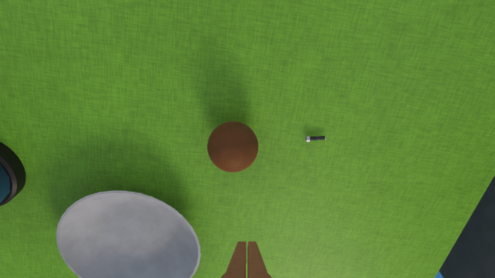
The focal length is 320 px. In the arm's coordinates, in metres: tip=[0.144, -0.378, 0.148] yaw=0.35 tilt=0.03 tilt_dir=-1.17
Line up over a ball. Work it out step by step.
Ball: pixel (233, 147)
Spot straight below the gripper: (248, 101)
Error right in the image: about -0.015 m
Error up in the image: about -0.030 m
Image right, in the arm's axes = (cos(yaw), sin(yaw)) = (cos(0.35), sin(0.35)) = (0.939, 0.343)
Image up, in the arm's axes = (-sin(yaw), cos(yaw)) = (-0.343, 0.939)
Move = error right * image right + error up * image up = -0.015 * (0.939, 0.343) + (-0.030) * (-0.343, 0.939) = (-0.004, -0.033) m
New position = tip + move = (0.144, -0.378) + (-0.004, -0.033) = (0.140, -0.411) m
Length of the move = sqrt((-0.004)^2 + (-0.033)^2) = 0.033 m
Already lined up (within 0.02 m)? 0.033 >= 0.02, so no
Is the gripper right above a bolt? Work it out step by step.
Bolt: pixel (314, 138)
Spot straight below the gripper: (248, 101)
Error right in the image: about 0.074 m
Error up in the image: about -0.041 m
Image right, in the arm's axes = (cos(yaw), sin(yaw)) = (cos(0.35), sin(0.35)) = (0.939, 0.343)
Image up, in the arm's axes = (-sin(yaw), cos(yaw)) = (-0.343, 0.939)
Move = error right * image right + error up * image up = 0.074 * (0.939, 0.343) + (-0.041) * (-0.343, 0.939) = (0.084, -0.013) m
New position = tip + move = (0.144, -0.378) + (0.084, -0.013) = (0.228, -0.391) m
Length of the move = sqrt(0.084^2 + (-0.013)^2) = 0.085 m
Lined up (within 0.02 m)? 0.085 >= 0.02, so no
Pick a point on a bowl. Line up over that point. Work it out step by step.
Bowl: pixel (127, 238)
Spot straight below the gripper: (248, 101)
Error right in the image: about -0.157 m
Error up in the image: about -0.192 m
Image right, in the arm's axes = (cos(yaw), sin(yaw)) = (cos(0.35), sin(0.35)) = (0.939, 0.343)
Image up, in the arm's axes = (-sin(yaw), cos(yaw)) = (-0.343, 0.939)
Move = error right * image right + error up * image up = -0.157 * (0.939, 0.343) + (-0.192) * (-0.343, 0.939) = (-0.082, -0.234) m
New position = tip + move = (0.144, -0.378) + (-0.082, -0.234) = (0.062, -0.612) m
Length of the move = sqrt((-0.082)^2 + (-0.234)^2) = 0.248 m
Already lined up (within 0.02 m)? 0.248 >= 0.02, so no
